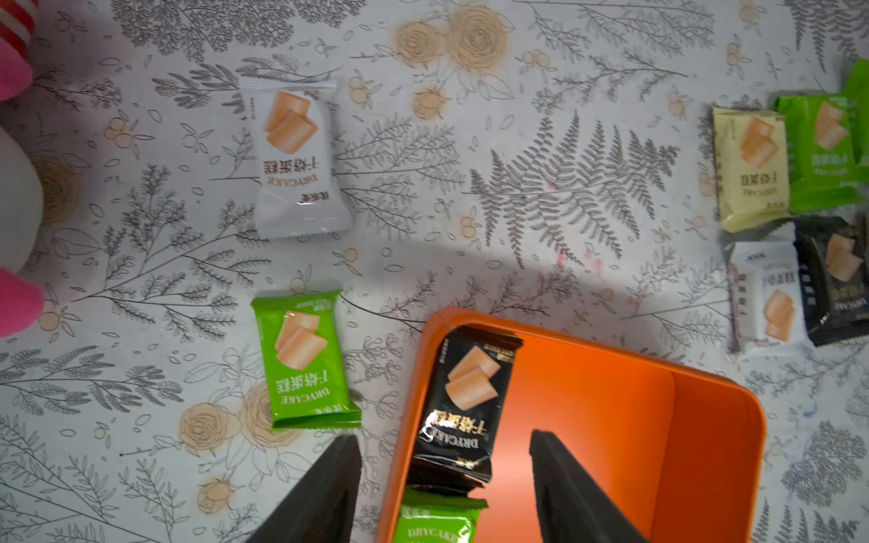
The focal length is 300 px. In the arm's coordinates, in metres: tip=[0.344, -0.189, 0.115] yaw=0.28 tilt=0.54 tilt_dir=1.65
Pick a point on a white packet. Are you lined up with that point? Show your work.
White packet: pixel (297, 156)
Spot straight below the gripper: (422, 379)
Gap right in the picture ≈ -0.073 m
Gap up in the picture ≈ 0.120 m
Picture right, in the arm's axes = (cos(yaw), sin(yaw)) = (cos(0.28), sin(0.28)) = (0.961, 0.276)
Picture up, in the arm's axes = (-sin(yaw), cos(yaw)) = (-0.276, 0.961)
Move = gap right × picture right + gap up × picture up = -0.073 × (0.961, 0.276) + 0.120 × (-0.276, 0.961) = (-0.103, 0.095) m
Goal = tip + move = (0.344, -0.189) + (-0.103, 0.095) = (0.241, -0.094) m
Distance to move = √((-0.103)² + 0.095²) = 0.140 m
Lined up (within 0.02 m)? 0.140 ≥ 0.02, so no
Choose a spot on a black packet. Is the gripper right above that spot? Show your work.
Black packet: pixel (470, 400)
Spot straight below the gripper: (422, 379)
Gap right in the picture ≈ 0.027 m
Gap up in the picture ≈ -0.011 m
Picture right, in the arm's axes = (cos(yaw), sin(yaw)) = (cos(0.28), sin(0.28)) = (0.961, 0.276)
Picture up, in the arm's axes = (-sin(yaw), cos(yaw)) = (-0.276, 0.961)
Move = gap right × picture right + gap up × picture up = 0.027 × (0.961, 0.276) + (-0.011) × (-0.276, 0.961) = (0.029, -0.003) m
Goal = tip + move = (0.344, -0.189) + (0.029, -0.003) = (0.373, -0.192) m
Distance to move = √(0.029² + (-0.003)²) = 0.029 m
Lined up (within 0.02 m)? 0.029 ≥ 0.02, so no
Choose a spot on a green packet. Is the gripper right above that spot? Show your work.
Green packet: pixel (434, 521)
Spot straight below the gripper: (422, 379)
Gap right in the picture ≈ 0.007 m
Gap up in the picture ≈ -0.071 m
Picture right, in the arm's axes = (cos(yaw), sin(yaw)) = (cos(0.28), sin(0.28)) = (0.961, 0.276)
Picture up, in the arm's axes = (-sin(yaw), cos(yaw)) = (-0.276, 0.961)
Move = gap right × picture right + gap up × picture up = 0.007 × (0.961, 0.276) + (-0.071) × (-0.276, 0.961) = (0.026, -0.066) m
Goal = tip + move = (0.344, -0.189) + (0.026, -0.066) = (0.370, -0.255) m
Distance to move = √(0.026² + (-0.066)²) = 0.071 m
Lined up (within 0.02 m)? 0.071 ≥ 0.02, so no
